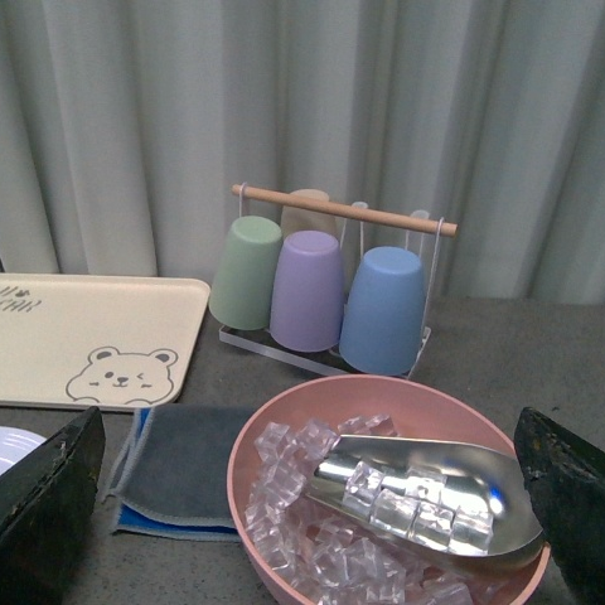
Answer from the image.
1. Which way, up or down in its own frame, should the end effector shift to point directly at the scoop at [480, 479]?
In the gripper's own frame, pointing straight at the scoop at [480, 479] requires the gripper to move down.
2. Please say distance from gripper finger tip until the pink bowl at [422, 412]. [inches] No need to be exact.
The separation between the fingertips and the pink bowl at [422, 412] measures 13 inches.
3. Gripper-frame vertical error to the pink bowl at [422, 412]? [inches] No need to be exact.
The TCP, moving up or down in the tool frame to center on the pink bowl at [422, 412], needs to go 8 inches down.
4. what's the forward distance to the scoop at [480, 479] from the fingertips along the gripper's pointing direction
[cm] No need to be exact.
Along the tool axis, the scoop at [480, 479] sits beyond the tool tip by 14 centimeters.
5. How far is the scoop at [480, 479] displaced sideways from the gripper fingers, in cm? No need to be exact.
The lateral offset of the scoop at [480, 479] from the gripper fingertips is 13 centimeters right.
